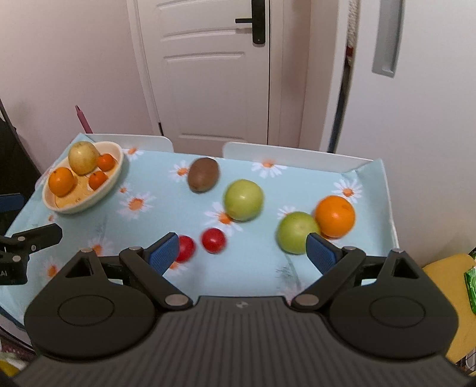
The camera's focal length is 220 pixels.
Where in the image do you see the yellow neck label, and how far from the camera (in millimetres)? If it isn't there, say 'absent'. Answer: absent
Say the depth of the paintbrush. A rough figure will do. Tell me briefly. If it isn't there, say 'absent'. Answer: absent
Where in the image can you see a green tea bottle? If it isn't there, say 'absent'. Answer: absent
